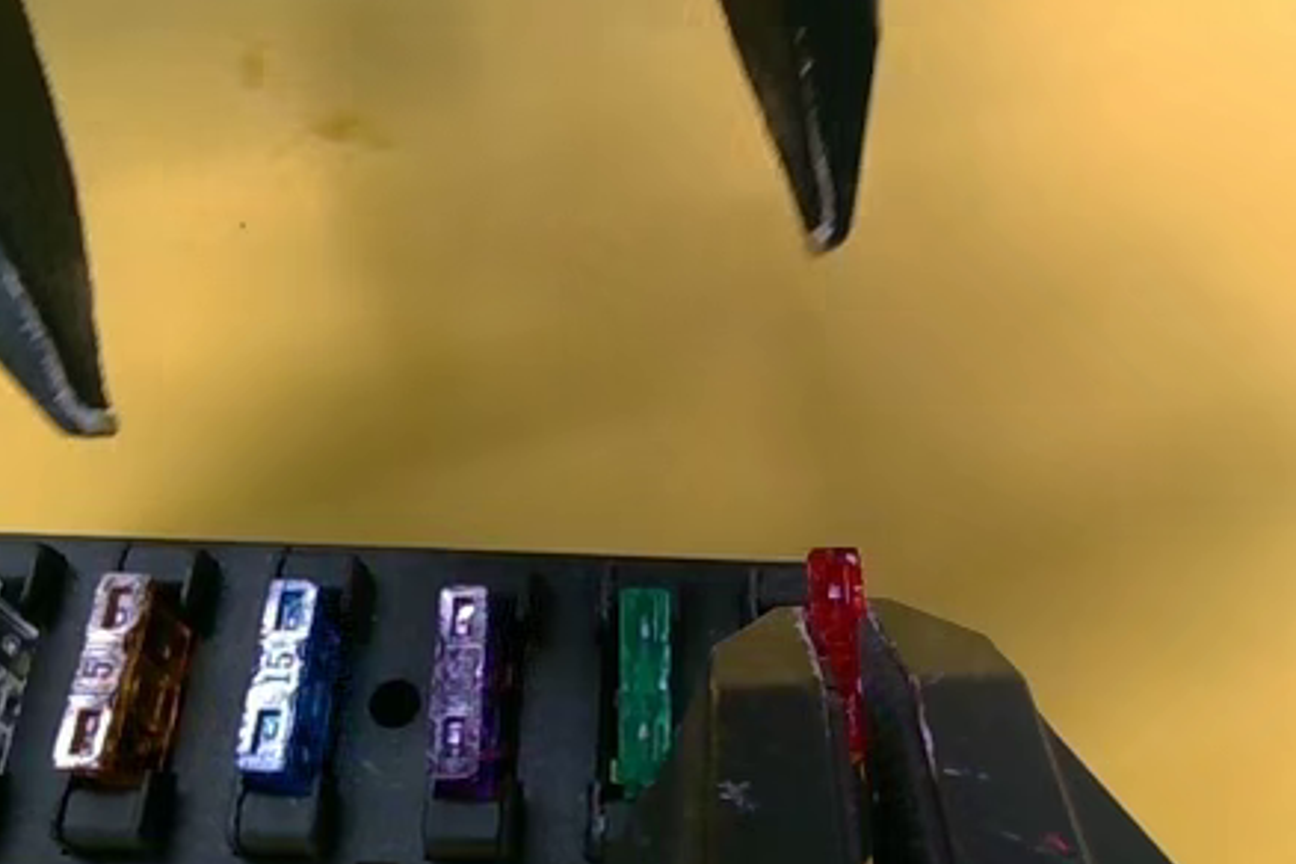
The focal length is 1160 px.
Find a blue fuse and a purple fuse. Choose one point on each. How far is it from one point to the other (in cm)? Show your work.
Blue fuse: pixel (288, 723), depth: about 10.8 cm
Purple fuse: pixel (471, 634), depth: about 11.4 cm
Gap in the image plane: about 1.8 cm
Depth gap = 11.4 - 10.8 = 0.6 cm
Straight-line distance = sqrt(gap in the image plane^2 + depth gap^2) = sqrt(1.8^2 + 0.6^2) = 1.9 cm
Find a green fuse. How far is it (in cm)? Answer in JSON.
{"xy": [643, 696], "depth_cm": 11.5}
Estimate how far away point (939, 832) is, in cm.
6.7
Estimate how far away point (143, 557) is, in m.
0.121
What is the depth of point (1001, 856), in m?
0.065
